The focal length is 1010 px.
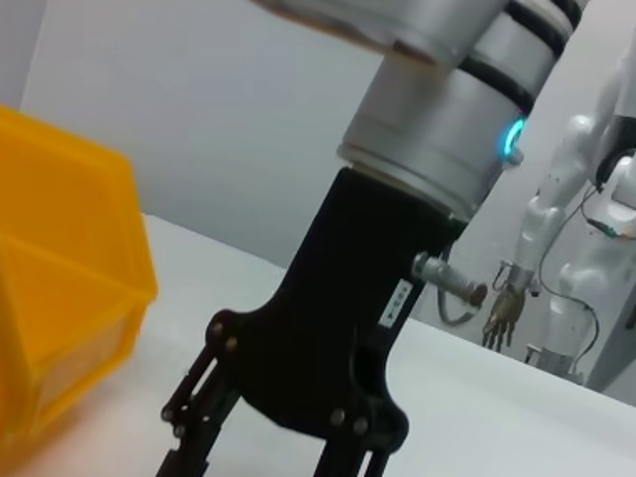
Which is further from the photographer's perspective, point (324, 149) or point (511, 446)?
point (324, 149)

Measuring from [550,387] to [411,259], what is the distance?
1.549ft

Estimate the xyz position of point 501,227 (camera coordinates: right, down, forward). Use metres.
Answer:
(0.455, -0.026, 2.552)

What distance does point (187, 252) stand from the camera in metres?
0.783

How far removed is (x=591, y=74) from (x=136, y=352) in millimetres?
2033

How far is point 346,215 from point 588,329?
64.05 inches

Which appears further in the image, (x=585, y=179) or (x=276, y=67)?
(x=585, y=179)

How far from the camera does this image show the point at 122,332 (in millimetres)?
487

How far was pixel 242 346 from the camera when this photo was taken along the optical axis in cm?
35.8

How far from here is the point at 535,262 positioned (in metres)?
2.402

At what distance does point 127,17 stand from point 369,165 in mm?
571

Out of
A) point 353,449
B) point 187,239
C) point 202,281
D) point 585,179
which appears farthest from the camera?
point 585,179

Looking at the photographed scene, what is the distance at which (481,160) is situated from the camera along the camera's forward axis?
0.341m

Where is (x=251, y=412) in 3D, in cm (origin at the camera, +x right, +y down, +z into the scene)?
(-3.7, 9.7, 55.8)

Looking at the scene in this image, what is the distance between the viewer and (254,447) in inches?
20.56

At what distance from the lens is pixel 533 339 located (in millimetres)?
1982

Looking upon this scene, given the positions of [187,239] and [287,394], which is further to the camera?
[187,239]

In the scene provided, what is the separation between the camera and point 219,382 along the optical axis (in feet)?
1.232

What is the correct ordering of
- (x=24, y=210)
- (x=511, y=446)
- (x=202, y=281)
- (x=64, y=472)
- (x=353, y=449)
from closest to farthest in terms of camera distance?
1. (x=353, y=449)
2. (x=64, y=472)
3. (x=24, y=210)
4. (x=511, y=446)
5. (x=202, y=281)

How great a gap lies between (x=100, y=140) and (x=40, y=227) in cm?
39.6

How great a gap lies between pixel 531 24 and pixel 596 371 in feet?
6.012

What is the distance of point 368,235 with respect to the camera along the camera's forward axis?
0.341 m

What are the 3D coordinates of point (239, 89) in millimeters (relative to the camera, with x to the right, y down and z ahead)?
(-67, -128, 879)
